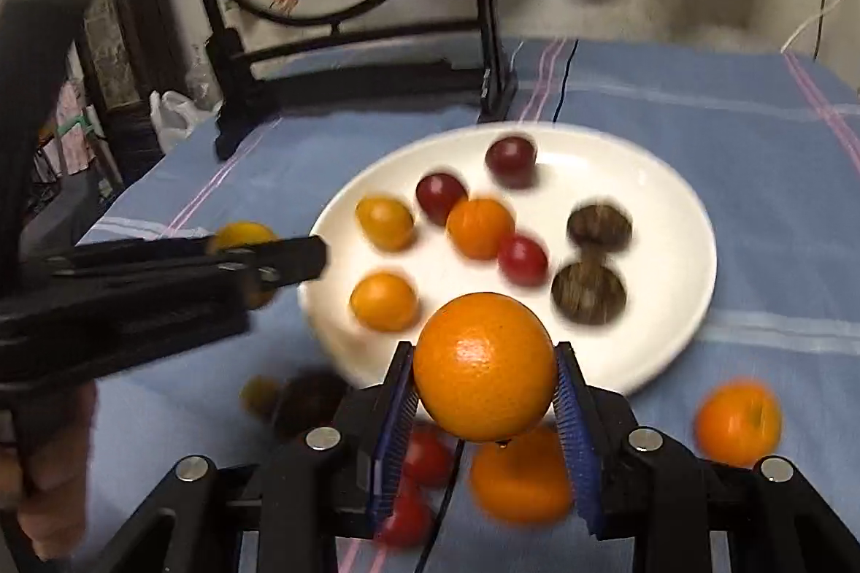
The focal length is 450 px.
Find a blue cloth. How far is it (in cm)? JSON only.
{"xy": [850, 298], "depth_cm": 22.5}
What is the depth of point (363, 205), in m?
0.295
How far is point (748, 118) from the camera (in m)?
0.407
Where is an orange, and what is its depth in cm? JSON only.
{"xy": [485, 361], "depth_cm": 10.0}
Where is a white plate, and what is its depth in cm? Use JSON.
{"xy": [667, 266], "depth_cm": 26.2}
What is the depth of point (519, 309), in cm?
11.2
